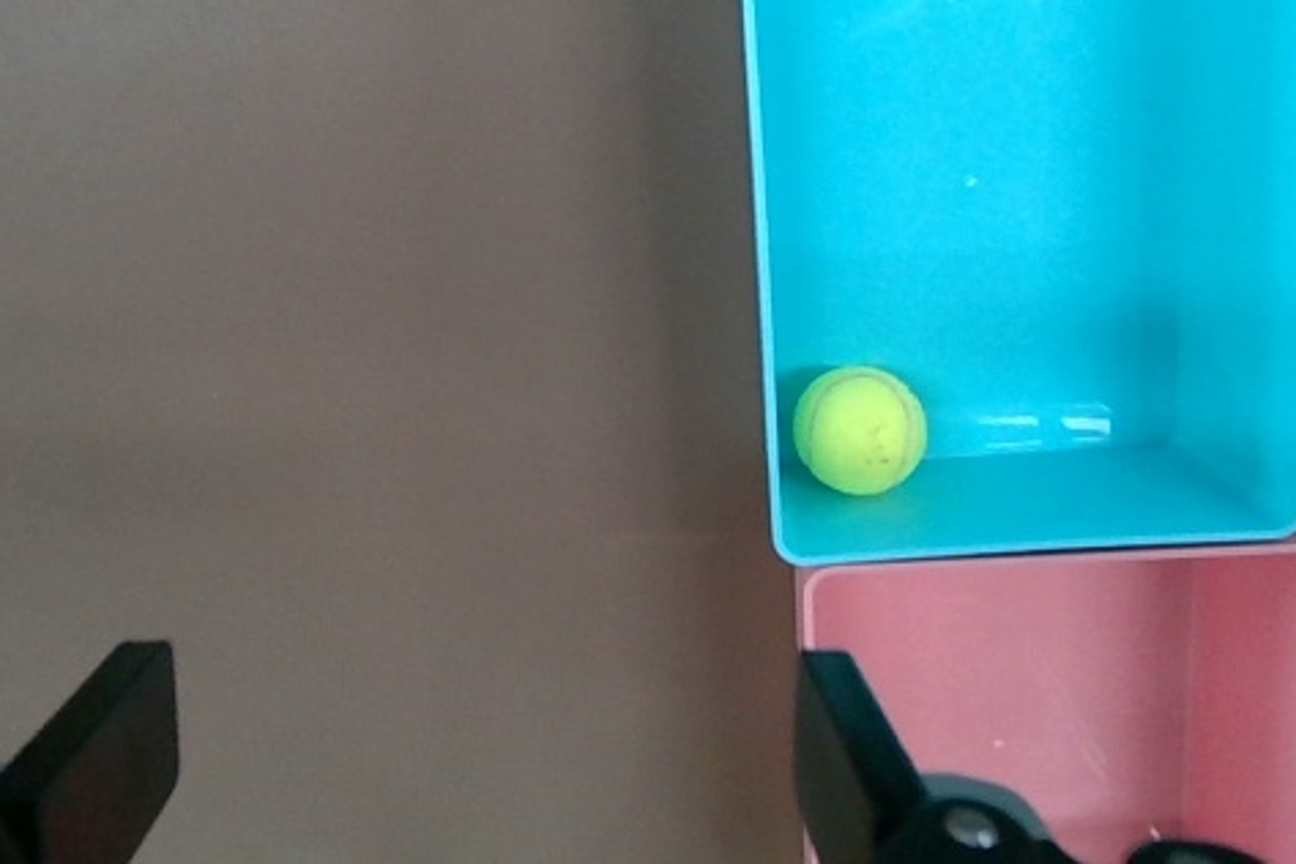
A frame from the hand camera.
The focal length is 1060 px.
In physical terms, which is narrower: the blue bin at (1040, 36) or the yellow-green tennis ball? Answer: the yellow-green tennis ball
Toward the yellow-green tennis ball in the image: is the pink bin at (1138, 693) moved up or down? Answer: up
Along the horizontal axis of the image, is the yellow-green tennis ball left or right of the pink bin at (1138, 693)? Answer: left
